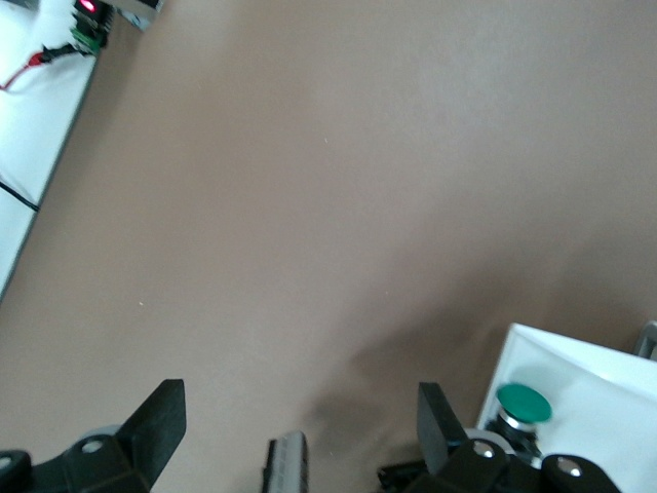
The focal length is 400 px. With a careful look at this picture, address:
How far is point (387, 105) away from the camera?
370 millimetres

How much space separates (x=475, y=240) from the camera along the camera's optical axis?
1.221 ft

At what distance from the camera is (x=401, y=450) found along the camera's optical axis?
17.44 inches

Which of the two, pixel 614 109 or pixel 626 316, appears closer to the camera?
pixel 614 109

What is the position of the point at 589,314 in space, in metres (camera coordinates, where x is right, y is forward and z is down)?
(0.234, 0.356, 0.060)

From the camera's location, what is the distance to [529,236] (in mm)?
358

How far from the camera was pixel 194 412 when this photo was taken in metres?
0.525

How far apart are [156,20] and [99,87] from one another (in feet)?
0.360

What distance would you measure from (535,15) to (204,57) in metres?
0.314

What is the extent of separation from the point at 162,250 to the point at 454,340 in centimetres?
35.2

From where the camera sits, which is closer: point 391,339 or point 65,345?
point 391,339

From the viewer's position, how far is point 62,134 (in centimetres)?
48.7

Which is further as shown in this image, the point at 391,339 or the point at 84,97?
the point at 84,97

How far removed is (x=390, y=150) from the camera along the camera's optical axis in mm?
379

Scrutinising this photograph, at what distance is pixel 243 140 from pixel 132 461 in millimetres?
357

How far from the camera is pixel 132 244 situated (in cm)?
49.6

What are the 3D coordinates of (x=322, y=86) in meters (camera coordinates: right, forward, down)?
(-0.008, 0.385, -0.157)

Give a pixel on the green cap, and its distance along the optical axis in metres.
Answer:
(525, 404), 0.304 metres
